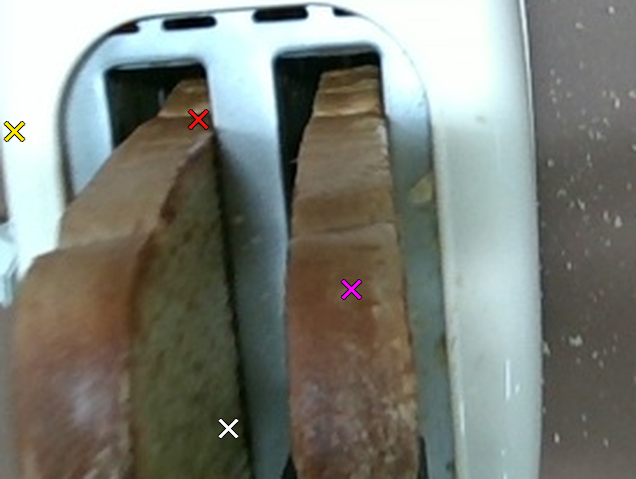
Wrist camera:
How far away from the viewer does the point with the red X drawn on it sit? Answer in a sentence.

The point with the red X drawn on it has a depth from the camera of 22 cm.

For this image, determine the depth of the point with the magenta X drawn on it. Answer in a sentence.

Looking through the camera, the point with the magenta X drawn on it is about 14 cm away.

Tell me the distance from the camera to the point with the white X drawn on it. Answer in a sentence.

In this image, the depth of the point with the white X drawn on it is roughly 21 cm.

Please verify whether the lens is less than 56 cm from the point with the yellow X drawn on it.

yes

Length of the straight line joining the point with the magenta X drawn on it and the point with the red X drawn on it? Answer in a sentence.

The straight-line distance between the point with the magenta X drawn on it and the point with the red X drawn on it is 9 cm.

